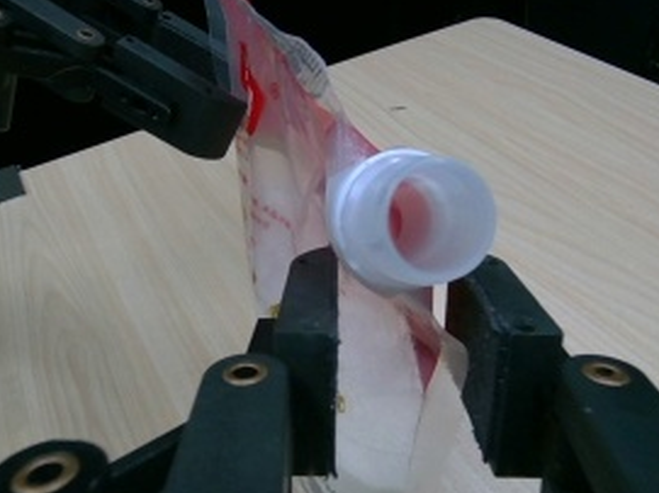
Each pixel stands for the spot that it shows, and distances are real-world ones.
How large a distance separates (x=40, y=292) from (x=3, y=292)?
0.024m

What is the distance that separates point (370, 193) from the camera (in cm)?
7.8

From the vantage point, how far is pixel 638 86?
18.82 inches

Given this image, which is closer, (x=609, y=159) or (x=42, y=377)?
(x=42, y=377)

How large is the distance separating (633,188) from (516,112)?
0.124 m

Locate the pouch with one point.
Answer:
(280, 185)

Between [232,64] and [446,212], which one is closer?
[446,212]

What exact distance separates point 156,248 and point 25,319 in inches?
3.46

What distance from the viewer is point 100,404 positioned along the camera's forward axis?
277mm

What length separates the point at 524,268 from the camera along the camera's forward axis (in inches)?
12.79

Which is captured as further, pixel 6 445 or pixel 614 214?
pixel 614 214

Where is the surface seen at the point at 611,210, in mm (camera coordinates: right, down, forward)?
(195, -25, 358)

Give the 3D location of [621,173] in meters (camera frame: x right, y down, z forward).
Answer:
(0.218, -0.054, 0.386)

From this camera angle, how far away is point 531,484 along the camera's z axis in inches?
9.11

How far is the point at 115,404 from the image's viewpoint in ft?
0.905

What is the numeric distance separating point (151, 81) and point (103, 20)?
5.0cm

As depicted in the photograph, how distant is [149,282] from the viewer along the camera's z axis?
33.7cm

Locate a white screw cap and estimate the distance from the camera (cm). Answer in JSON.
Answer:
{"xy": [417, 217], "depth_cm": 8.1}

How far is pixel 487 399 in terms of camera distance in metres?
0.079
